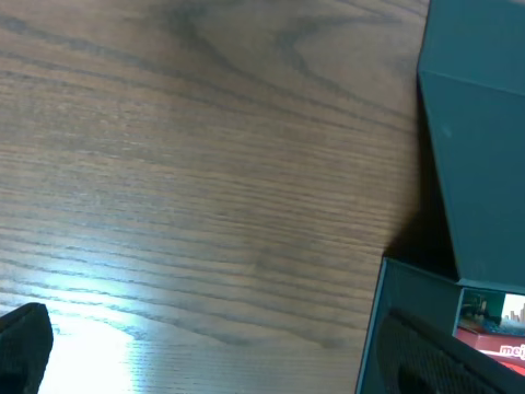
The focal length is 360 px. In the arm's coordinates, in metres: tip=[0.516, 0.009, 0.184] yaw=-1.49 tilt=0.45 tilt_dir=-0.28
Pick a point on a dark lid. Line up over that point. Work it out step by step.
Dark lid: at (489, 56)
Spot straight below the gripper: (170, 230)
Offset right in the image ≈ 0.280 m
Offset up in the image ≈ 0.154 m
Image right, in the arm's axes = (cos(yaw), sin(yaw)) = (cos(-1.49), sin(-1.49)) = (0.081, -0.997)
Image up, in the arm's axes = (-sin(yaw), cos(yaw)) = (0.997, 0.081)
Move = offset right × image right + offset up × image up = 0.280 × (0.081, -0.997) + 0.154 × (0.997, 0.081) = (0.176, -0.267) m
Goal = tip + move = (0.516, 0.009) + (0.176, -0.267) = (0.692, -0.258) m
Length of the move = √(0.176² + (-0.267)²) = 0.320 m
Lined up before moving (within 0.02 m)? 0.320 ≥ 0.02, so no
